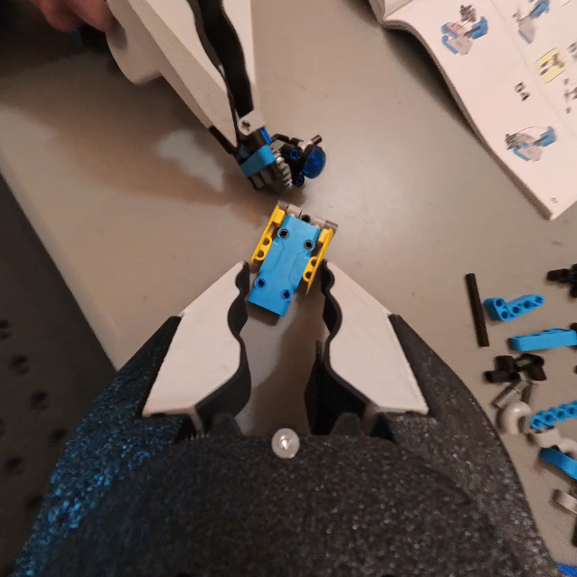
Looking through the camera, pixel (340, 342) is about 8 cm away.
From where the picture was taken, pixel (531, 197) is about 17 cm away.
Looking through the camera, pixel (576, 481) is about 15 cm away.
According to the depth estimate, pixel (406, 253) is 16 cm from the camera.
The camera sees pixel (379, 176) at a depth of 17 cm.
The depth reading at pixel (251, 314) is 15 cm.
